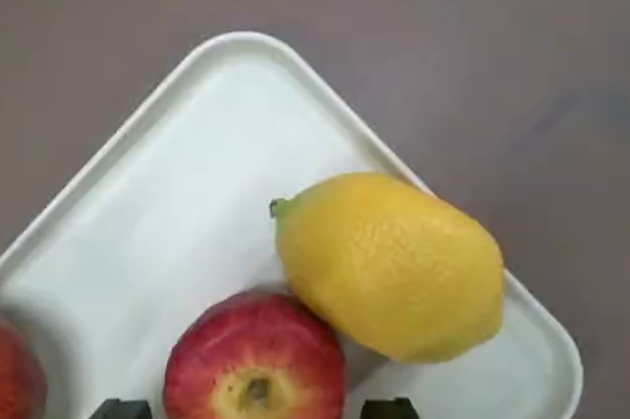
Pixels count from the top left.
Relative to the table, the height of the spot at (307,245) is 0.050 m.
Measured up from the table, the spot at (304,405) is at 0.054 m.
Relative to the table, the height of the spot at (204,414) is 0.059 m.
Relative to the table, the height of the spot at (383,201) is 0.056 m.
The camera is 0.216 m above the table.
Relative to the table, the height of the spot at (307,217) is 0.045 m.
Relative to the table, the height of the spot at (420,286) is 0.061 m.
